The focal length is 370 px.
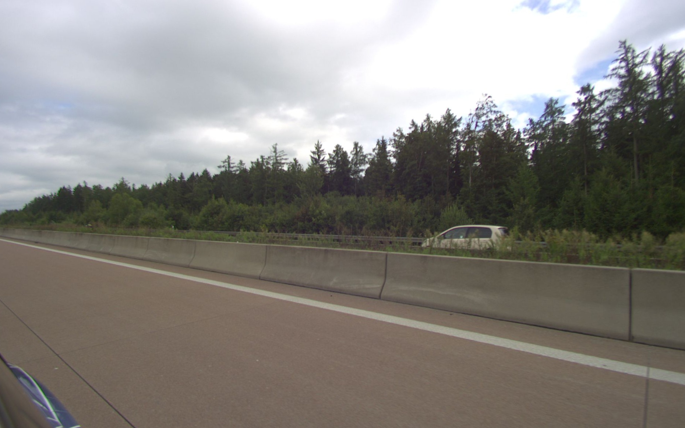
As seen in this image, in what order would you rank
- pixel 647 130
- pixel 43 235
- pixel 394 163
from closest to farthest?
1. pixel 43 235
2. pixel 647 130
3. pixel 394 163

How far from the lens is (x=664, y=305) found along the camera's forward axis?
14.1 feet

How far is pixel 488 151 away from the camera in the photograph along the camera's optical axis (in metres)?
69.8

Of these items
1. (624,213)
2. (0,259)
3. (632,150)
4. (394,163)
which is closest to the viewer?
(0,259)

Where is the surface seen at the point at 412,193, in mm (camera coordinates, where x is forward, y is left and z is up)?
(73989, -13995, 4102)

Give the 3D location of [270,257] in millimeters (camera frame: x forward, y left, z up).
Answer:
(8888, 1748, -1021)

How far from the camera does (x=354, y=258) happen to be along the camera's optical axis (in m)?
7.15

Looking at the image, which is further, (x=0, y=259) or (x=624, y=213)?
(x=624, y=213)

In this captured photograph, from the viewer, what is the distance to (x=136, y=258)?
13664mm

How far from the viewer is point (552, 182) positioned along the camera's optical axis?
71.6 metres

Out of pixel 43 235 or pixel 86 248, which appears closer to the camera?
pixel 86 248

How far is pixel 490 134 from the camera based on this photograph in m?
69.0

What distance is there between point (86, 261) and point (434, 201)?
52316 millimetres

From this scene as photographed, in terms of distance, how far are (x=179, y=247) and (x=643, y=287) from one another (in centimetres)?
1158

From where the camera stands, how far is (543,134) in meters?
64.2

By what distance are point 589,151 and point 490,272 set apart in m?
64.4

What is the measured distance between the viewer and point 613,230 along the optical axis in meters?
33.4

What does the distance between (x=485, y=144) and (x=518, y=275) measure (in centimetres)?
7241

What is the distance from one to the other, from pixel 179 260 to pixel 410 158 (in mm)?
70751

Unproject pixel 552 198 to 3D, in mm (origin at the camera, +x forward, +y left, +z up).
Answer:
(71622, -40460, 2855)

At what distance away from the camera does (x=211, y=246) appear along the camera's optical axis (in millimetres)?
10621

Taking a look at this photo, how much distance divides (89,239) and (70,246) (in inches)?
104
